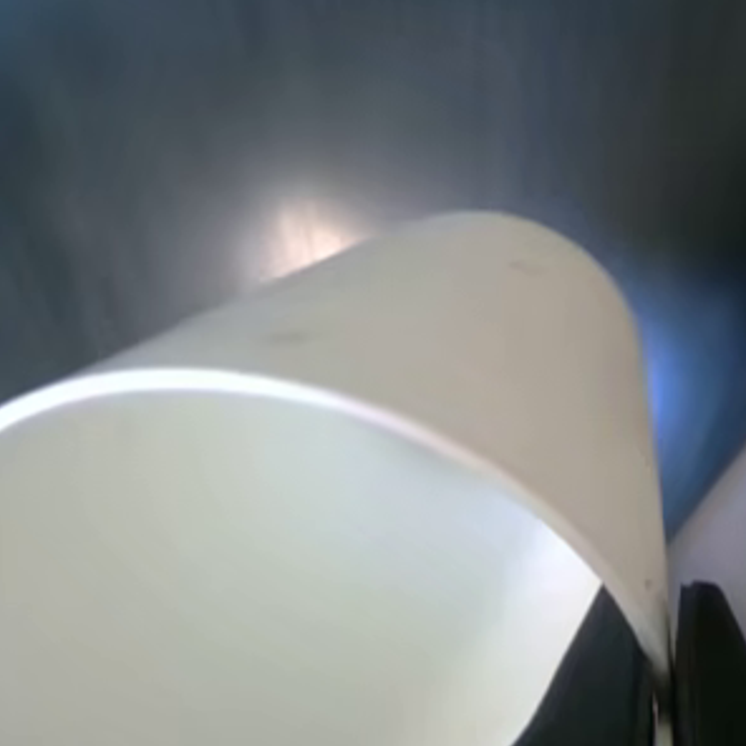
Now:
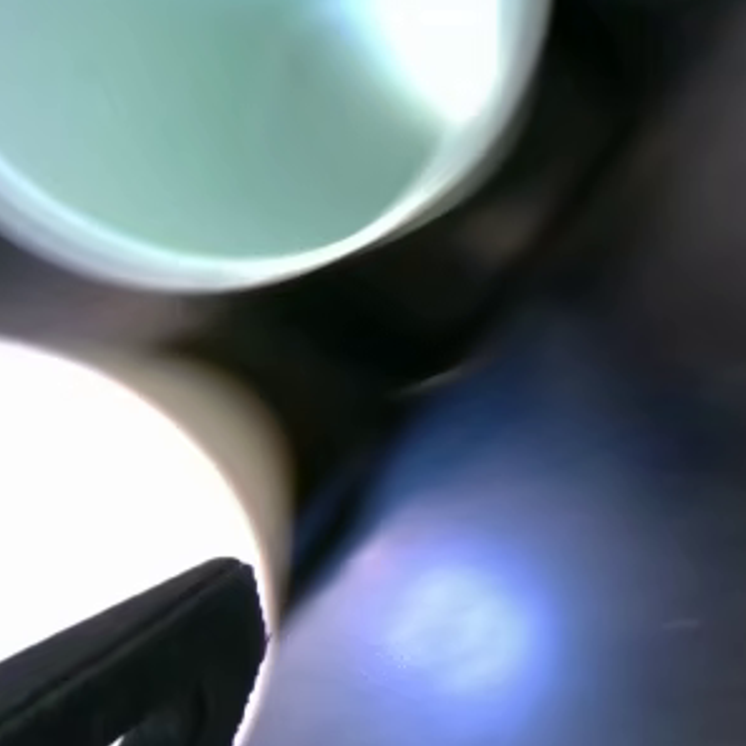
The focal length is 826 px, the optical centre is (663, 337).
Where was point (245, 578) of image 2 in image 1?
on the gripper
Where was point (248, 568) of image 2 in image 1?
on the gripper
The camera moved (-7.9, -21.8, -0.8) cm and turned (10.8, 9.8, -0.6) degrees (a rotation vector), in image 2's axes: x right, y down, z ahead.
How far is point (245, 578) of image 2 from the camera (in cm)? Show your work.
Match in image 1: it moves with the camera, so can't triangulate
Depth: about 9.5 cm
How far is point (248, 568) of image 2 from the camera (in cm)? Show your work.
Match in image 1: it moves with the camera, so can't triangulate
Depth: about 9.6 cm
